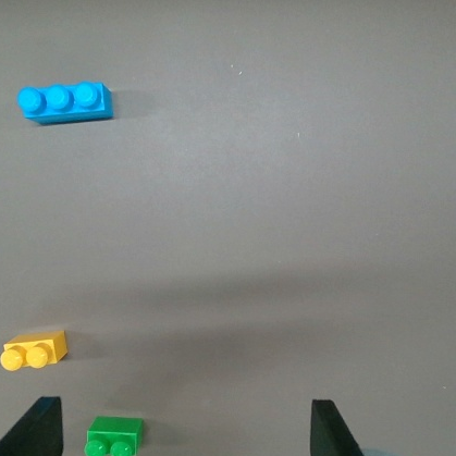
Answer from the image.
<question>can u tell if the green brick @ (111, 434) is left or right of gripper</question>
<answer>left</answer>
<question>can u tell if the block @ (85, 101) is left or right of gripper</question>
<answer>left</answer>
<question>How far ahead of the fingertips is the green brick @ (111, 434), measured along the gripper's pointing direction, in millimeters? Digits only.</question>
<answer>343</answer>
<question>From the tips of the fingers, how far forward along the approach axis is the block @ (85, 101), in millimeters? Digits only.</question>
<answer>319</answer>
